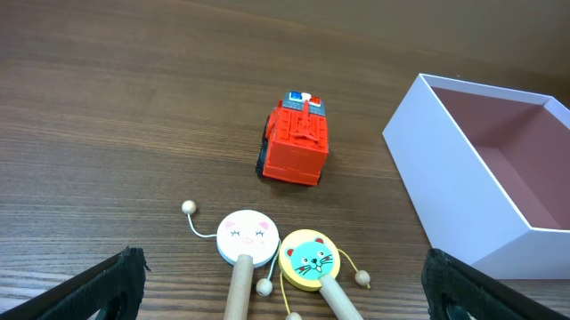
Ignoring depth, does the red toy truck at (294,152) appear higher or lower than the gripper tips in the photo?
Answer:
Higher.
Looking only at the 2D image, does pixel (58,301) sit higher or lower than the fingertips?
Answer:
Lower.
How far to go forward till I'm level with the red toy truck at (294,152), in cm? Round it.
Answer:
14 cm forward.
